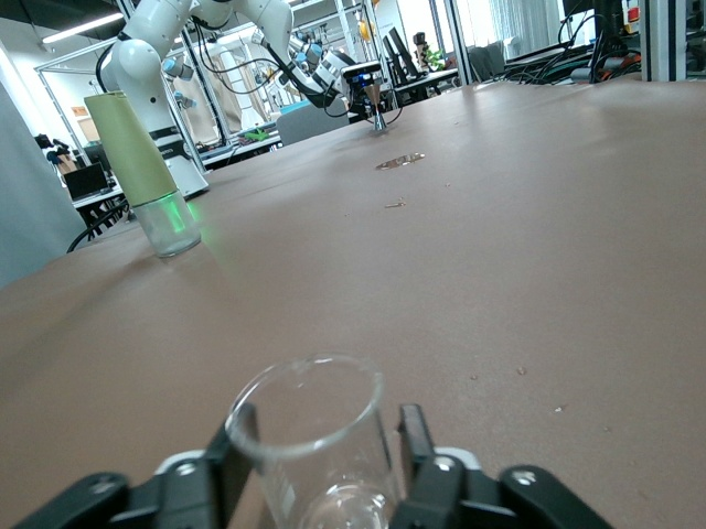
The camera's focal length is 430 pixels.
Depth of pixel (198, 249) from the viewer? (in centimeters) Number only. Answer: 62.7
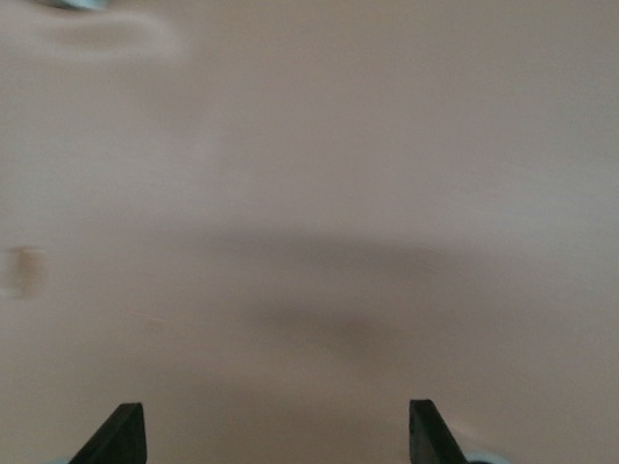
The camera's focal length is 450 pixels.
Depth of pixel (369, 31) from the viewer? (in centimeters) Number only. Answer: 49.5
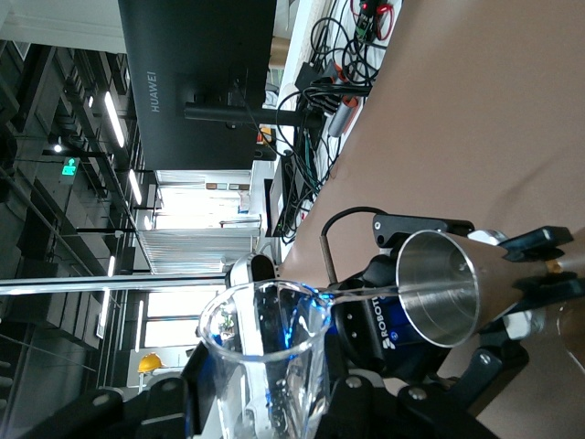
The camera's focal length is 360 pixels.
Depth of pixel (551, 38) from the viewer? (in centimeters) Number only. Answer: 27.4
